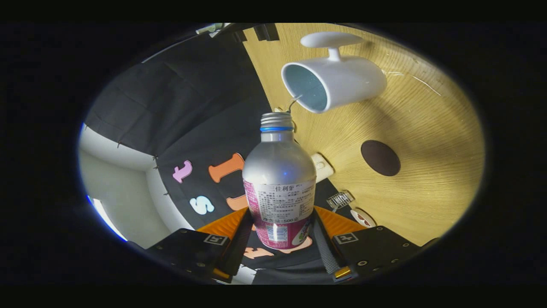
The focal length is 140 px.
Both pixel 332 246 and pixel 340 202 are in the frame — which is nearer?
pixel 332 246

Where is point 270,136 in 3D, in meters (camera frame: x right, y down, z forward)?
(-0.005, -0.021, 0.110)

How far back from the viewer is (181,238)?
63 mm

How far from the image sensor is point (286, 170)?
10.0 cm

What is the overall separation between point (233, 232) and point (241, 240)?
0.012 metres

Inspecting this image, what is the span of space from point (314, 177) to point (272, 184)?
0.037m

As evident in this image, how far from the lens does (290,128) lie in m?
0.112

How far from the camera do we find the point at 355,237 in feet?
0.218

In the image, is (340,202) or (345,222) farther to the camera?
(340,202)

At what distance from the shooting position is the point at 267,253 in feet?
2.220

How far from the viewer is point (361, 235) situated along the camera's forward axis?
0.067 meters

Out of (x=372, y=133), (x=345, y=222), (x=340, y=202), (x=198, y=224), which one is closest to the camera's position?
(x=345, y=222)

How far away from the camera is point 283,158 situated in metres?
0.103

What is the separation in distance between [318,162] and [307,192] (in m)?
0.406

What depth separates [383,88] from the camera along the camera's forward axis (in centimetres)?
10.8

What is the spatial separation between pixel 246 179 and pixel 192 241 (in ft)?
0.233

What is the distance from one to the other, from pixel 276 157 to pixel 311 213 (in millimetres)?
77

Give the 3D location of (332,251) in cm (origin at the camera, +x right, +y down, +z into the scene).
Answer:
(3.5, 6.5, 6.3)

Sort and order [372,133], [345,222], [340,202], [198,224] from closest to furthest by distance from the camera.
[345,222]
[372,133]
[340,202]
[198,224]

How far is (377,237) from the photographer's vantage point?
0.196 ft

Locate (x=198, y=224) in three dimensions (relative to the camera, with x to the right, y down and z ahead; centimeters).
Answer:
(-54.1, 51.1, 75.8)

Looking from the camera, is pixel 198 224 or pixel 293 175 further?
pixel 198 224

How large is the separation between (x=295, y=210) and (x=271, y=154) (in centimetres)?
5.5
